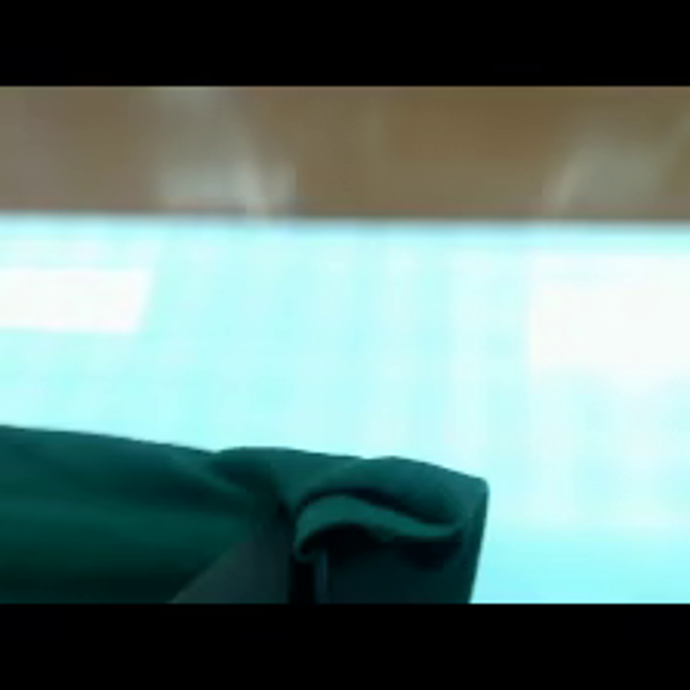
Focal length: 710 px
Range to the point at (x=44, y=284)?
Maybe 0.724 meters.
Please report the distance between the lens and the point at (x=315, y=361).
Around 0.674 meters.
distance camera the point at (x=32, y=278)
Roughly 0.729 meters from the viewpoint.
What's the depth of the point at (x=69, y=328) in this frame?
0.700 meters from the camera.
the camera and the point at (x=321, y=408) less than 0.3 meters apart?
No.
